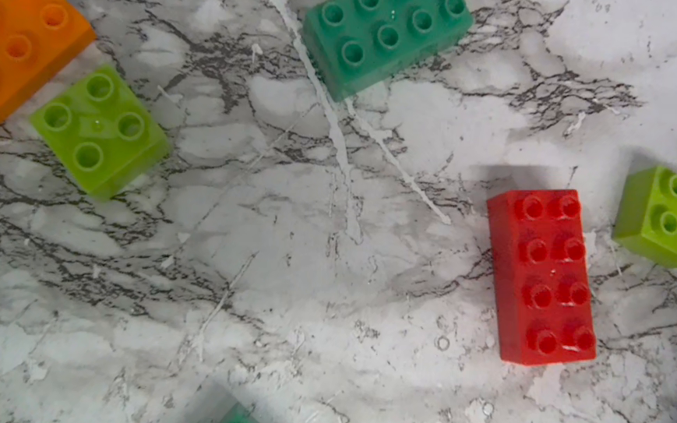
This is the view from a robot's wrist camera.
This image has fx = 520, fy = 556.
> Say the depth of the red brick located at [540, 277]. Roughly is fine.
around 0.20 m
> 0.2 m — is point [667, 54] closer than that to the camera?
no
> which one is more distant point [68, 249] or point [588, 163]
point [588, 163]
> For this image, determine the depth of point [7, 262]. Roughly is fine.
around 0.18 m
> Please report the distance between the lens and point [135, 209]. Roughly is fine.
around 0.19 m
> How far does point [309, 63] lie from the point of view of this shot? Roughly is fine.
around 0.21 m
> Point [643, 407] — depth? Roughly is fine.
around 0.22 m
